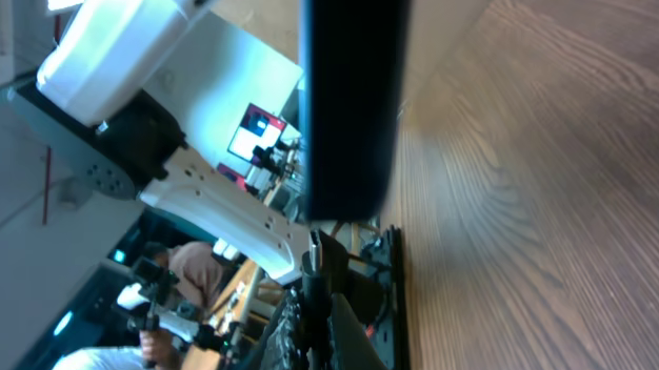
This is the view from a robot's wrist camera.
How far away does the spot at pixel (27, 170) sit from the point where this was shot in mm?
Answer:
Somewhere near 3437 mm.
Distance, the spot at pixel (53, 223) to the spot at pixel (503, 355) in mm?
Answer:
Around 4666 mm.
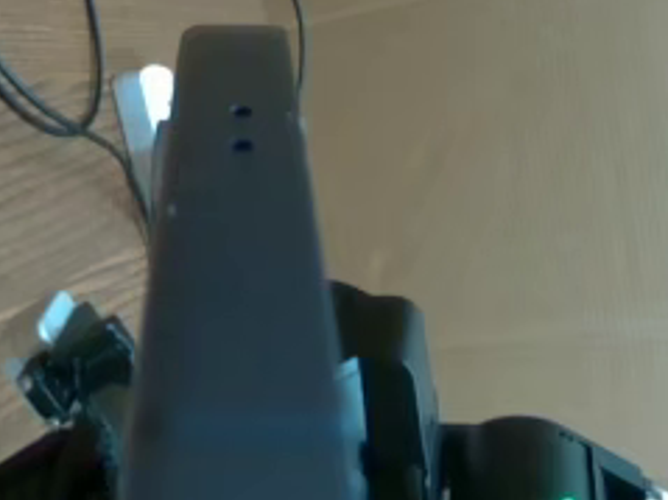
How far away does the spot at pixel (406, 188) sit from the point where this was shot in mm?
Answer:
Somewhere near 1020 mm.
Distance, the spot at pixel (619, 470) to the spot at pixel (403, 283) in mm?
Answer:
Around 670 mm.
